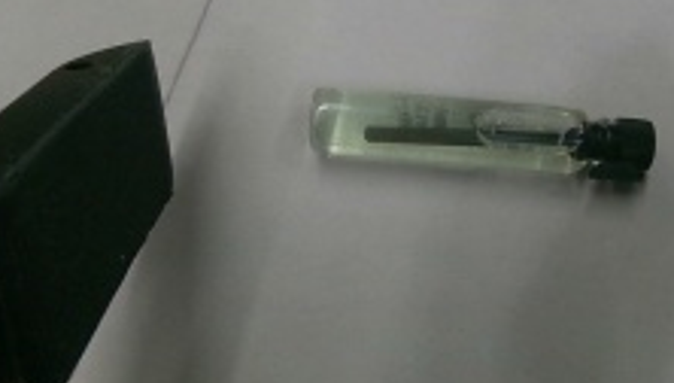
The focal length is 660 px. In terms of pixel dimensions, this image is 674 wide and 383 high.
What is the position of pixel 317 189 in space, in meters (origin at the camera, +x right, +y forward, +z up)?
(-0.003, 0.107, 0.000)

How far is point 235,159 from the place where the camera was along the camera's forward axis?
109 millimetres

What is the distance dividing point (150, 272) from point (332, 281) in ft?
0.093

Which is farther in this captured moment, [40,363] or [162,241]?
[162,241]

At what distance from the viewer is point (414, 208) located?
10.5cm

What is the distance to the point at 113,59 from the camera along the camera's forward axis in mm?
86

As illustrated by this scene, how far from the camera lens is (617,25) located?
0.109 m

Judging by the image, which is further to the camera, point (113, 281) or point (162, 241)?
point (162, 241)

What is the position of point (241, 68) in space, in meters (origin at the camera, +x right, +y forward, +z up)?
(-0.016, 0.112, 0.021)

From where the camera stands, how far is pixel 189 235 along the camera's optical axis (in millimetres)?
107

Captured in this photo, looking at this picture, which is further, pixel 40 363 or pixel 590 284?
pixel 590 284

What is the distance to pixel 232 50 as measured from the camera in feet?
0.371

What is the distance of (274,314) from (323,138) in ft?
0.093

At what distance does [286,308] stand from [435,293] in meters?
0.023

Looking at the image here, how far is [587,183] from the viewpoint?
10.4cm

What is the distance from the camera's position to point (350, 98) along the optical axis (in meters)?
0.109

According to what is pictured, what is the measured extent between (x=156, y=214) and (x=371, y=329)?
3.6cm

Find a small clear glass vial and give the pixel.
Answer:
(453, 135)
